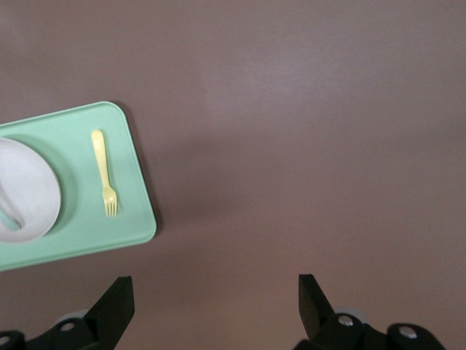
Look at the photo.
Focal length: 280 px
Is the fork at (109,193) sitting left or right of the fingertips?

left

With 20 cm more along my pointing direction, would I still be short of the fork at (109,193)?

Yes

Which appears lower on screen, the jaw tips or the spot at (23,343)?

The spot at (23,343)

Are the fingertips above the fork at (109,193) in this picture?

No

